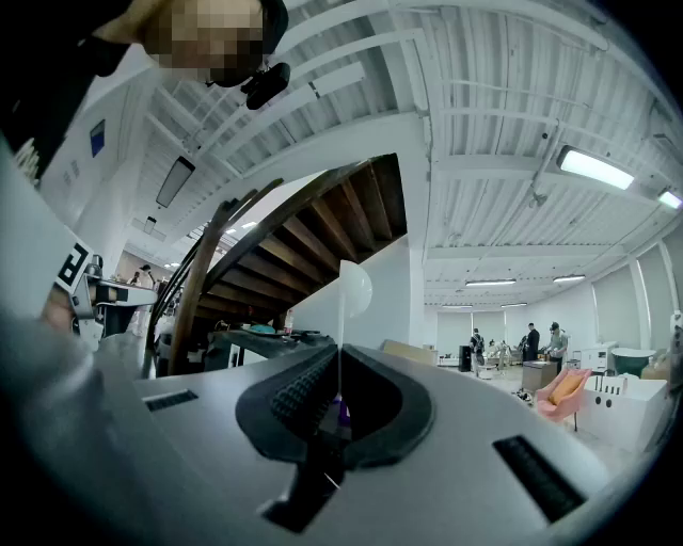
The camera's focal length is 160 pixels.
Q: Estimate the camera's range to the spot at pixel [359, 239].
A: 1.88 m
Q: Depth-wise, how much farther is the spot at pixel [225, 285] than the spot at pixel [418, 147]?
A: 0.66 m
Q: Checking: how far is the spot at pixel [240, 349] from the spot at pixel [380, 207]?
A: 1.63 m
